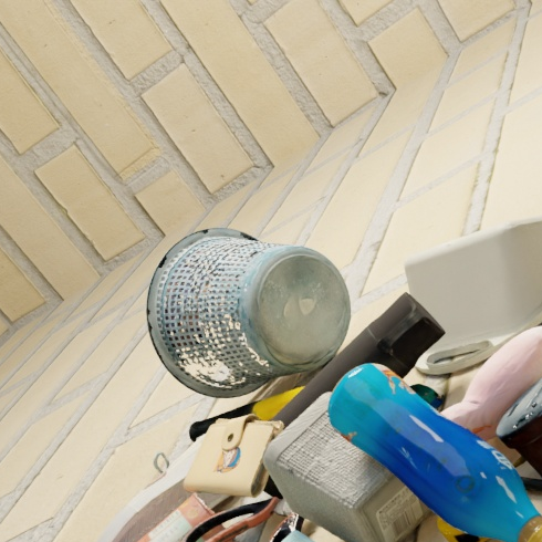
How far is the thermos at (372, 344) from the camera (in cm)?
102.3
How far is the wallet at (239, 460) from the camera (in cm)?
101.7
